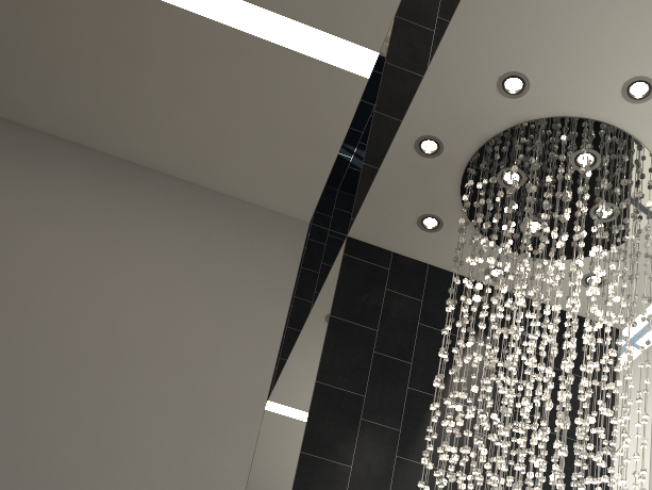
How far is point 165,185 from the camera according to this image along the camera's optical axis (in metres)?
6.96

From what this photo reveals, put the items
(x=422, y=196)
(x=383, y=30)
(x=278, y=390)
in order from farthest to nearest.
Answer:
(x=422, y=196) > (x=278, y=390) > (x=383, y=30)

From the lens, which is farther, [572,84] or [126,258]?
[126,258]

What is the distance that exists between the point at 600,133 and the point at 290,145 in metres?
2.00

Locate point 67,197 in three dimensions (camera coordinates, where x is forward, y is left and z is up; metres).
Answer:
(6.67, 1.79, 0.31)

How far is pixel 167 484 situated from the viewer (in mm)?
5628

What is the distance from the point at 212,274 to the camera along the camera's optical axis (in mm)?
6633

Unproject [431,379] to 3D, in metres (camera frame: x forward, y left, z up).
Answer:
(6.63, -0.76, -0.95)

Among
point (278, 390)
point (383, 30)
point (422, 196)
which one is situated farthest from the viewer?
point (422, 196)

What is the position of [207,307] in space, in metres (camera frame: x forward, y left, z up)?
(6.47, 0.82, -0.42)

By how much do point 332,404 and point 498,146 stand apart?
1973mm

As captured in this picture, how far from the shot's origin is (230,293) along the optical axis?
6582 mm

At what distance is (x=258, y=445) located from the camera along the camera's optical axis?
19.5ft

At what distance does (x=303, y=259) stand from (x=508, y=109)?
1814mm

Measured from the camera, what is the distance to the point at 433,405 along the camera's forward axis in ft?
17.6

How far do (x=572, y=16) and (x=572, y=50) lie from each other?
214 millimetres

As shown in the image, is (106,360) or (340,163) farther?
(340,163)

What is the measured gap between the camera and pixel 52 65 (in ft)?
21.1

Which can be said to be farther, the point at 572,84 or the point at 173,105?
the point at 173,105

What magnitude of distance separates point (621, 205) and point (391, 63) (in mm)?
1595

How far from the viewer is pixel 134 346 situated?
6.13m

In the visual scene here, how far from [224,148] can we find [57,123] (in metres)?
1.19

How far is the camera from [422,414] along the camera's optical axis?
6437 mm
